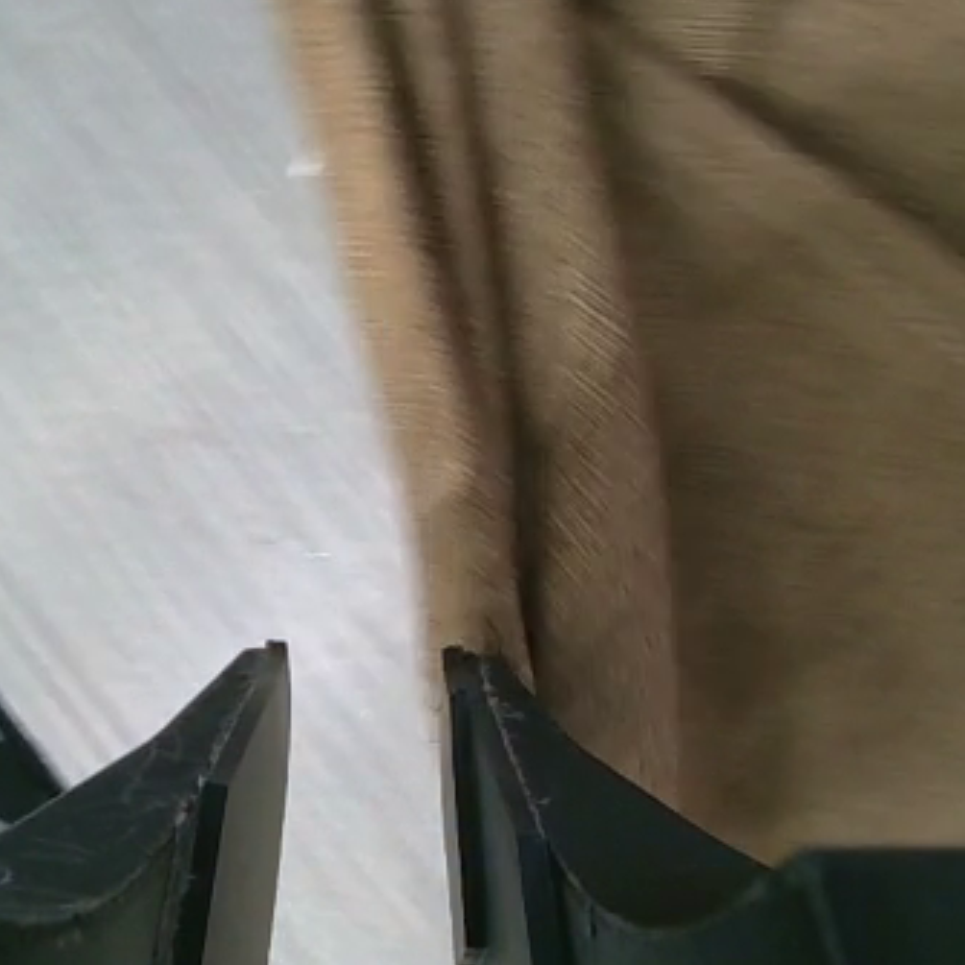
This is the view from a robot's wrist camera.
Q: Estimate how far the cloth located at (x=822, y=220) sits to the left or right of the gripper tips. (Unit: centimetres) A rough figure will do. Write numbers in words.
A: Six centimetres right.
Q: Robot self-check: advance 5 centimetres in gripper direction; still short of the cloth located at (x=822, y=220)?
A: No.
